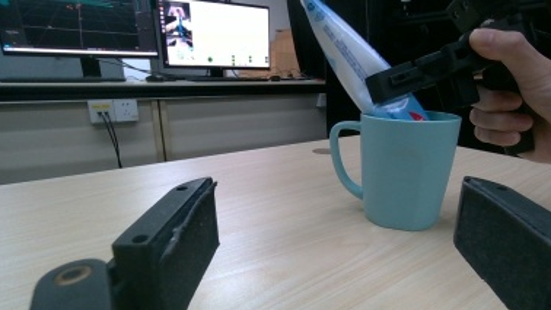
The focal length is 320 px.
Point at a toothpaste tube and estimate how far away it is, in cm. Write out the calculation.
Location: (354, 61)
Endpoints: (338, 79), (373, 51)
Size in pixels = √((373 - 338)² + (79 - 51)²) = 45 px
True size ≈ 4.1 cm
Depth = focal length × true size / size in pixels = 320 × 4.1 / 45 = 29.2 cm
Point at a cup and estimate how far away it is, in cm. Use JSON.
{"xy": [405, 147], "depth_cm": 25.9}
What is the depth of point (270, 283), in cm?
21.5
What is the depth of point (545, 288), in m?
0.065
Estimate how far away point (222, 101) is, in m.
1.514
